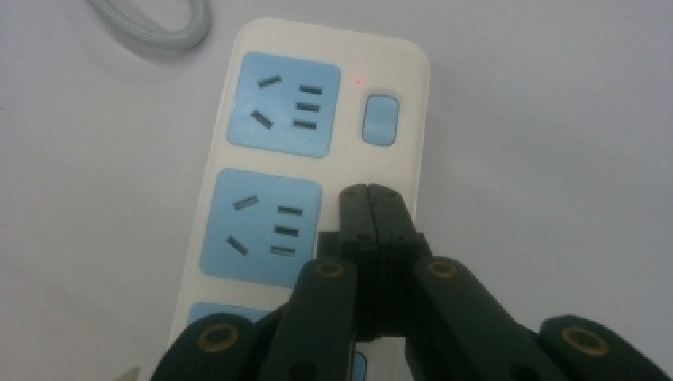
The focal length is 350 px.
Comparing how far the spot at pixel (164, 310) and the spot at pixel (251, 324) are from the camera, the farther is the spot at pixel (164, 310).
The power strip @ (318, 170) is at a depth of 11 centimetres.
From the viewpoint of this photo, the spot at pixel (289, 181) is 11 centimetres away.
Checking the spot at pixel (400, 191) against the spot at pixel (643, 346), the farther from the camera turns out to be the spot at pixel (643, 346).
